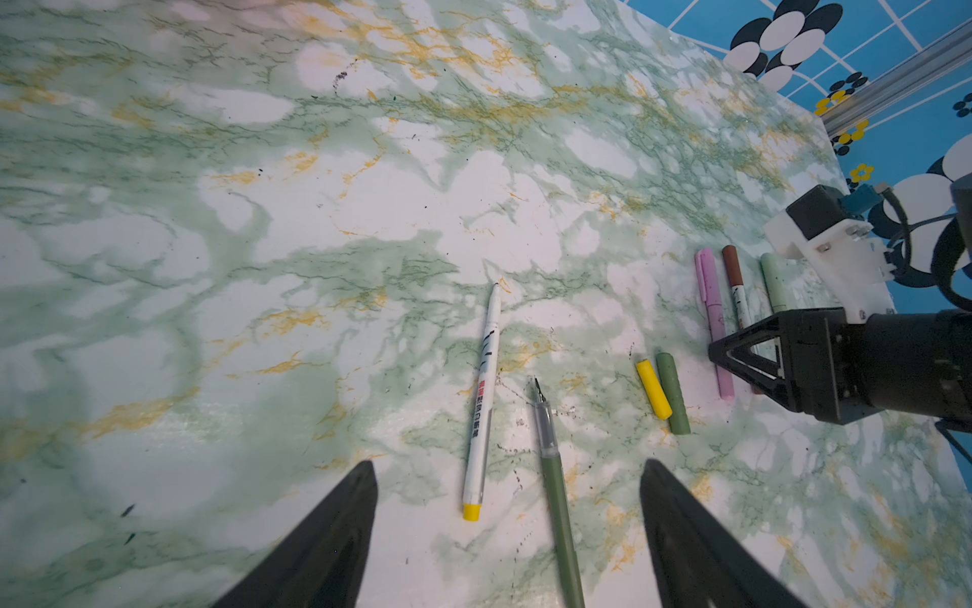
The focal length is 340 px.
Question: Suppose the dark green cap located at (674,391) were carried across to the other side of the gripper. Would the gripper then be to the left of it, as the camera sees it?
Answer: no

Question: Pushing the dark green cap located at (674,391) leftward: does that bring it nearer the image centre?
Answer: yes

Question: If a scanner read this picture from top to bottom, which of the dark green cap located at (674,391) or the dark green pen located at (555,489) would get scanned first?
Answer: the dark green cap

